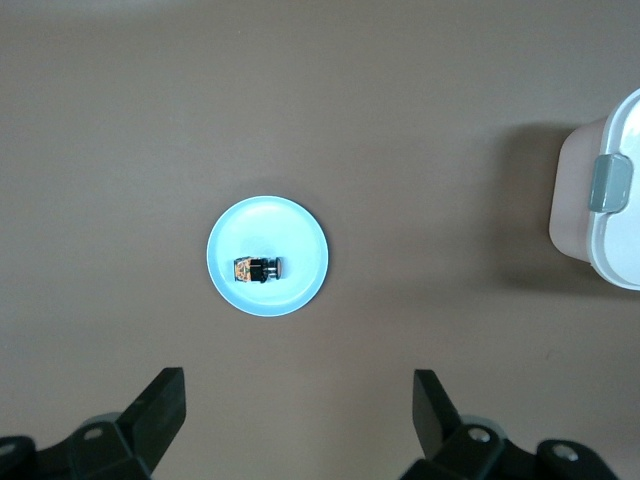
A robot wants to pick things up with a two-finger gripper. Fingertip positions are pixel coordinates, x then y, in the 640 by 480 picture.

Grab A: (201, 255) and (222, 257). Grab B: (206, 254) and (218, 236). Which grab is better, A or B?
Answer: A

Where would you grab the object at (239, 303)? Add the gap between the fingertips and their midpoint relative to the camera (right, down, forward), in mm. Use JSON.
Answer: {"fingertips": [[304, 277], [326, 289]], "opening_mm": 39, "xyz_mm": [-12, 61, 606]}

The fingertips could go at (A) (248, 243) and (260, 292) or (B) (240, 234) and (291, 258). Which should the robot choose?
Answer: A

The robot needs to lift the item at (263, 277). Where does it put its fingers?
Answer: [[258, 250], [259, 285]]

